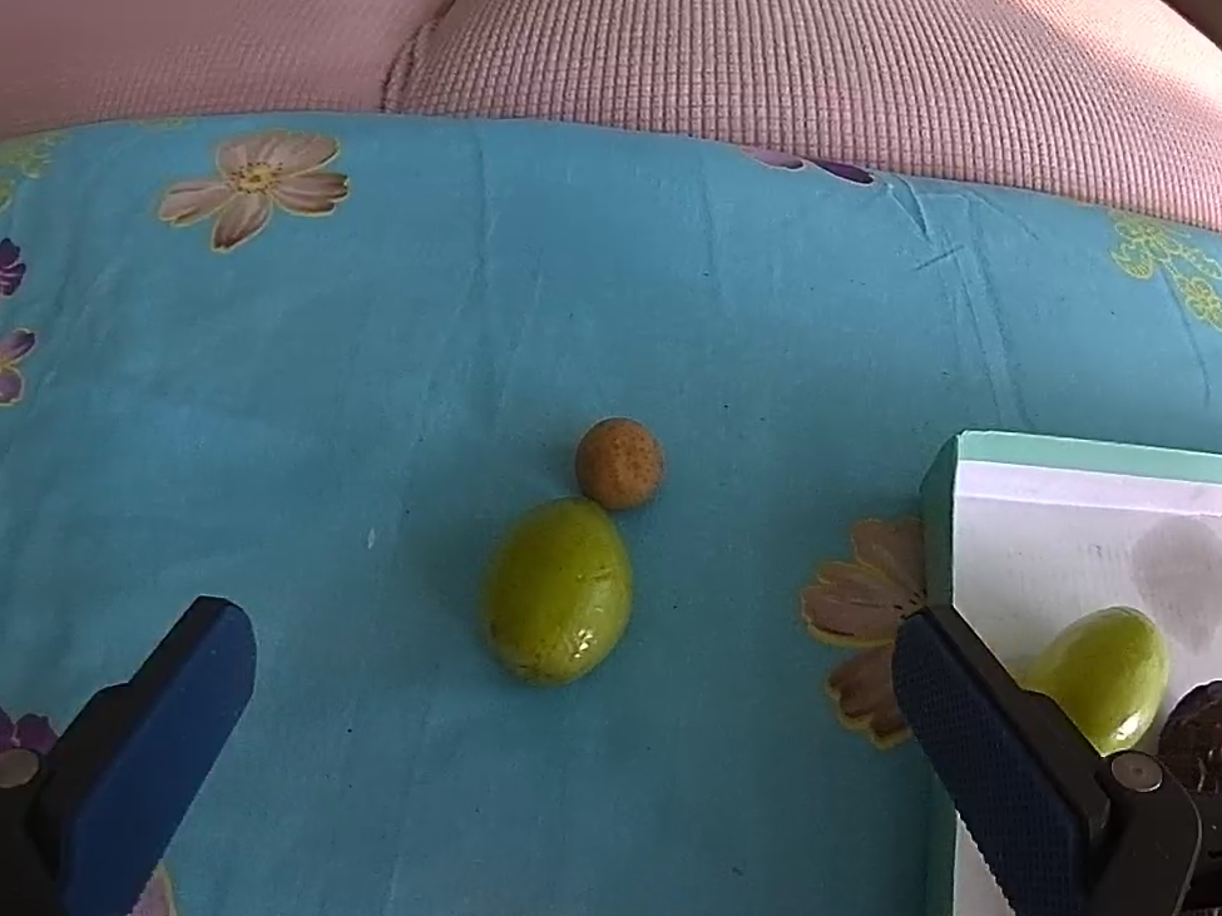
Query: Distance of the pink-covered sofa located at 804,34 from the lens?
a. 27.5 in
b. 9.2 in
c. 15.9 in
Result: c.
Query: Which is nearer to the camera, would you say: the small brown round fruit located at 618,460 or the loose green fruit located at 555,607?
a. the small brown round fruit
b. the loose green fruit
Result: b.
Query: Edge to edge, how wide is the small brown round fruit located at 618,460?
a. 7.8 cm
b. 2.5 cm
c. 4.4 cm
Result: b.
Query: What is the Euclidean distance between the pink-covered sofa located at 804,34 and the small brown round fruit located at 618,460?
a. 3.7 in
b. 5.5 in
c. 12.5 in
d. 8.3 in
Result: c.
